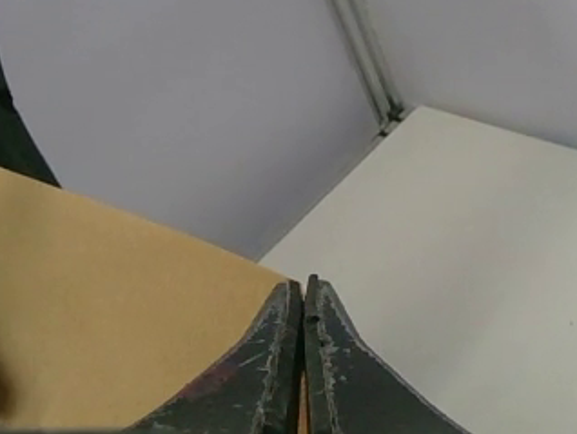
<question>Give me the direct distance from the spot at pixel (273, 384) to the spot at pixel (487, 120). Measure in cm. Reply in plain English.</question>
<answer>As the crow flies, the spot at pixel (273, 384) to the spot at pixel (487, 120) is 76.9 centimetres.</answer>
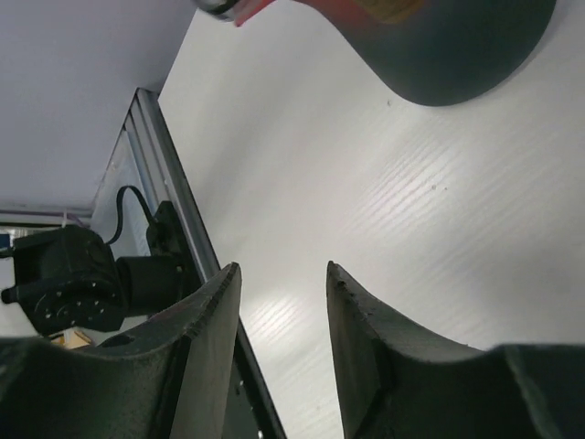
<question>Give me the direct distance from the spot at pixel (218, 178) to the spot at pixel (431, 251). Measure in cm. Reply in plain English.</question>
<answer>As the crow flies, the spot at pixel (218, 178) to the spot at pixel (431, 251) is 23.3 centimetres.</answer>
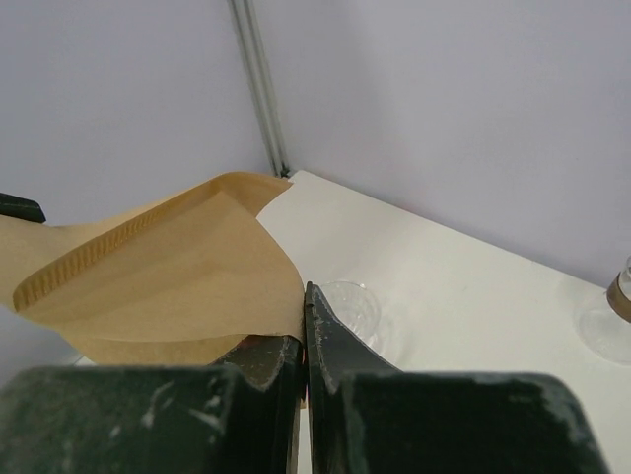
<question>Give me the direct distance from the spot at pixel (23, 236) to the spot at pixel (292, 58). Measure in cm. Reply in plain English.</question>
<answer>As the crow flies, the spot at pixel (23, 236) to the spot at pixel (292, 58) is 63.8 centimetres.</answer>
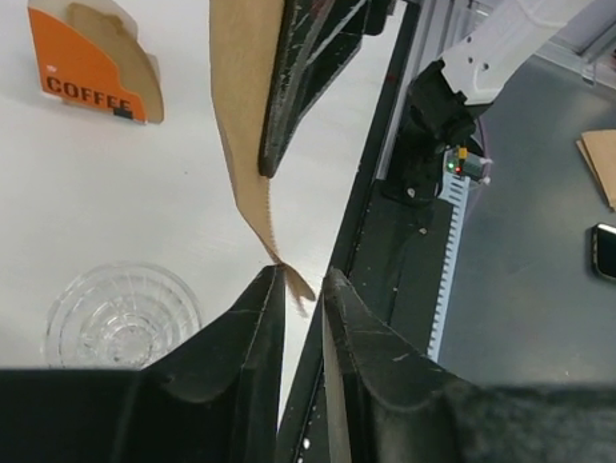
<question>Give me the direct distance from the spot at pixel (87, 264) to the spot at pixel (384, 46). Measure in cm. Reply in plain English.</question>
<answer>As the crow flies, the spot at pixel (87, 264) to the spot at pixel (384, 46) is 52.4 centimetres.</answer>
